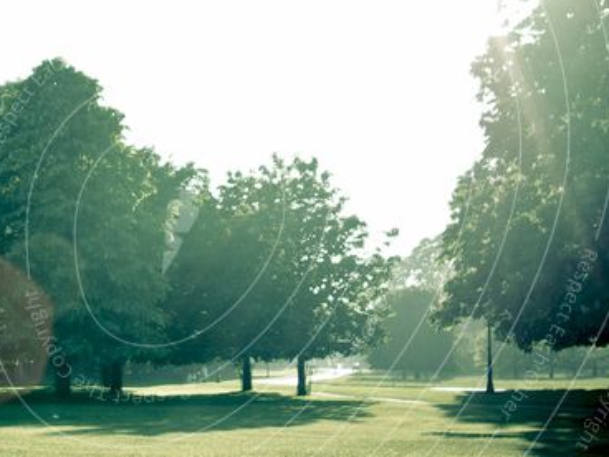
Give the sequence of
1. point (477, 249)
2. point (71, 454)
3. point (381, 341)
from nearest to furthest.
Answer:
point (71, 454), point (477, 249), point (381, 341)

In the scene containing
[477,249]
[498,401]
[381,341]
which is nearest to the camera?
[477,249]

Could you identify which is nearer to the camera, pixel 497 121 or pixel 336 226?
pixel 497 121

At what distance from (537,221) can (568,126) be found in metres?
5.50

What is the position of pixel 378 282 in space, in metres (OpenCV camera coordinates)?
(5.24, 4.01, 60.78)

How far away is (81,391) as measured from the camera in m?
55.6

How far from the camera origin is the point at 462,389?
75.8 meters

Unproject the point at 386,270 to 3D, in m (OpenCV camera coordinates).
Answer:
(5.85, 3.17, 61.08)

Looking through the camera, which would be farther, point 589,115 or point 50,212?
point 50,212

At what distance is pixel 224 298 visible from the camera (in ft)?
185

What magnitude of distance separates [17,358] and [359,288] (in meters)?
25.2

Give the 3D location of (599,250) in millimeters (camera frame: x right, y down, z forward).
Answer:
(9065, 754, 26960)

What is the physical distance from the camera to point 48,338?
44788 millimetres

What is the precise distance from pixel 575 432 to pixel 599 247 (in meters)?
9.15

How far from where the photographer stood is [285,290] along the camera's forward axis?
57732 mm

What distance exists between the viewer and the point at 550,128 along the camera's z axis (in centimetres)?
3006

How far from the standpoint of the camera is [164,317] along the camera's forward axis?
50.3 meters

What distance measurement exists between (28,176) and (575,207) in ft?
98.7

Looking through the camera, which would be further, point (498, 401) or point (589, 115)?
point (498, 401)

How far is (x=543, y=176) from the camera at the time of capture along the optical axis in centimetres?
3053

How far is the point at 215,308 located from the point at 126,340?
9.26 metres

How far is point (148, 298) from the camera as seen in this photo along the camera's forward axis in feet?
155

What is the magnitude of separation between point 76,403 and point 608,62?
112 feet
